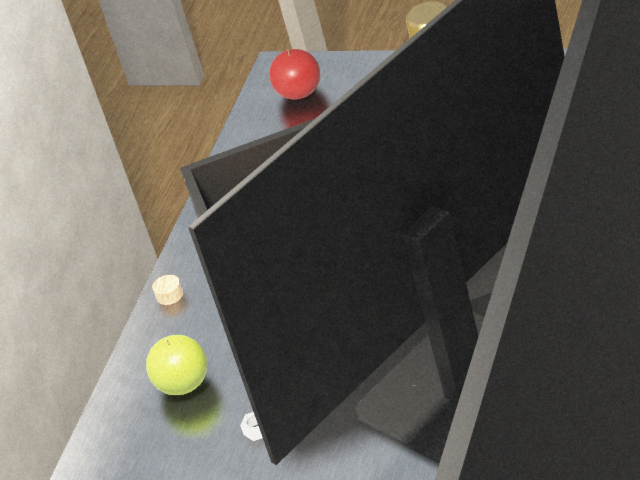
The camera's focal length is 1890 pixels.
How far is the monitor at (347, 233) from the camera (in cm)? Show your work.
True size: about 49.2 cm
Edges: (277, 463), (407, 41)
Size in pixels = sqrt((407 - 277)^2 + (463 - 41)^2) = 442 px
Depth = focal length * true size / size in pixels = 1890 * 49.2 / 442 = 210.4 cm
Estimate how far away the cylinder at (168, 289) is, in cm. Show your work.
True size: about 3.5 cm
Edges: (155, 294), (180, 285)
Size in pixels = sqrt((180 - 155)^2 + (294 - 285)^2) = 27 px
Depth = focal length * true size / size in pixels = 1890 * 3.5 / 27 = 245.0 cm
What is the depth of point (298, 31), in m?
4.02
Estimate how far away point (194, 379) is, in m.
2.41
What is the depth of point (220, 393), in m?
2.43
